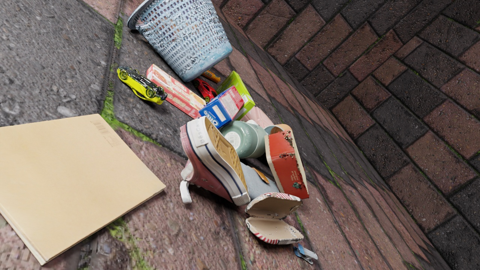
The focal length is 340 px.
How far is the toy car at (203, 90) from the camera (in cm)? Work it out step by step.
Edges: (195, 78), (210, 100)
Real span ≈ 7.2 cm
Span in pixels = √((210 − 195)² + (100 − 78)²) = 27 px
Depth = focal length × real span ÷ span in pixels = 340 × 7.2 ÷ 27 = 90.7 cm
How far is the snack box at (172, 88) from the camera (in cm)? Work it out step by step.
Edges: (146, 71), (200, 109)
Real span ≈ 14.7 cm
Span in pixels = √((200 − 146)² + (109 − 71)²) = 66 px
Depth = focal length × real span ÷ span in pixels = 340 × 14.7 ÷ 66 = 75.7 cm
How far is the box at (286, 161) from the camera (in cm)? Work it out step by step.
Edges: (277, 124), (300, 198)
Real span ≈ 17.8 cm
Span in pixels = √((300 − 277)² + (198 − 124)²) = 77 px
Depth = focal length × real span ÷ span in pixels = 340 × 17.8 ÷ 77 = 78.6 cm
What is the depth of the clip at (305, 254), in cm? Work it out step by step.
Edges: (294, 246), (315, 259)
Real span ≈ 5.0 cm
Span in pixels = √((315 − 294)² + (259 − 246)²) = 25 px
Depth = focal length × real span ÷ span in pixels = 340 × 5.0 ÷ 25 = 68.0 cm
